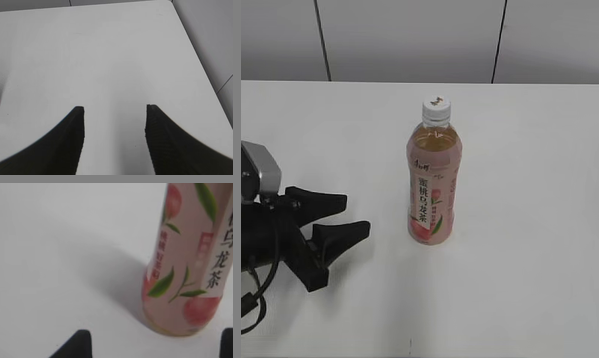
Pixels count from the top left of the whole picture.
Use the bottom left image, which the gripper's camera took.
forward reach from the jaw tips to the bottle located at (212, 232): 6.8 cm.
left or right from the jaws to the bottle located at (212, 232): Right.
